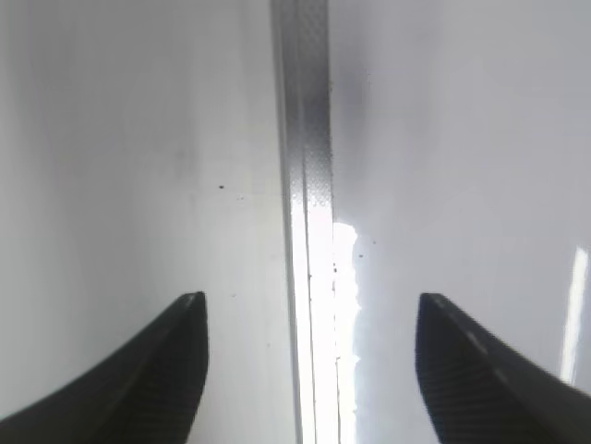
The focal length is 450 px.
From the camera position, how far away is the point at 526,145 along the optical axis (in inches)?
6.47

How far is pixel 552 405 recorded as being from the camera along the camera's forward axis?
6.9cm

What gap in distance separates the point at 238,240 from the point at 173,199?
0.028 metres

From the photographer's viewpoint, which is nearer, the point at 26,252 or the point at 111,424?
the point at 111,424

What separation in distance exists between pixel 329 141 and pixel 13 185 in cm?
10.9

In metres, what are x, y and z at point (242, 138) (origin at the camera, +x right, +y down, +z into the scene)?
(-0.018, -0.024, 0.157)

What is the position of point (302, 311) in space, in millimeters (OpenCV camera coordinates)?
(3, 41, 178)

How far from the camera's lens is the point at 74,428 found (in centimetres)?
6.4

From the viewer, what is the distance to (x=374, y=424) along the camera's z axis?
7.77 inches

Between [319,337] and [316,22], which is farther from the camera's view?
[319,337]

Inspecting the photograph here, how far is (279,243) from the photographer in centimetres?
17.0

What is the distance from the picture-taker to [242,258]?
17.1 centimetres

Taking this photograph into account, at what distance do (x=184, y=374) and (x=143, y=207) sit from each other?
76mm

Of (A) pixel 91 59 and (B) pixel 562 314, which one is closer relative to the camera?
(A) pixel 91 59

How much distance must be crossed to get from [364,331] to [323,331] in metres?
0.016

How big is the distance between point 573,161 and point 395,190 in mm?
66

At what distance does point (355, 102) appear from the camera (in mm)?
154

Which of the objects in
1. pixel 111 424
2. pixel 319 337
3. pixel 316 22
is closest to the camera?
pixel 111 424

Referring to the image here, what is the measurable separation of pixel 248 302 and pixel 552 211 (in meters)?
0.121

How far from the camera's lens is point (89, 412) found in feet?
0.227

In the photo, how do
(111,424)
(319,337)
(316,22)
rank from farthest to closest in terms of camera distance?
(319,337) → (316,22) → (111,424)

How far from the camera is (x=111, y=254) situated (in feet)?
0.546

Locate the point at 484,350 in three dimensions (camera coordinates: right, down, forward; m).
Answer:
(0.036, 0.027, 0.088)
